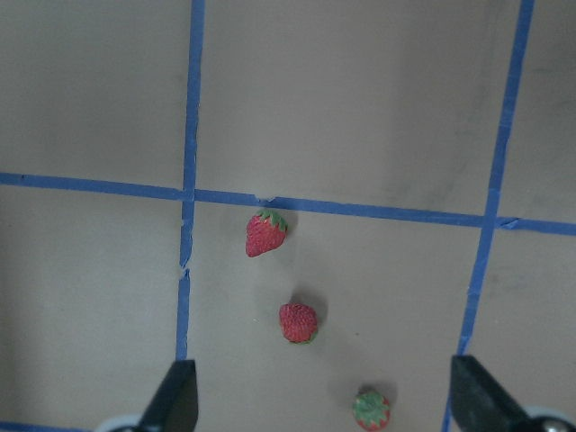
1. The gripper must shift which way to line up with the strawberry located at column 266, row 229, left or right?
left
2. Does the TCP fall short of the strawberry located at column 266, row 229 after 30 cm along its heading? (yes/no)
no
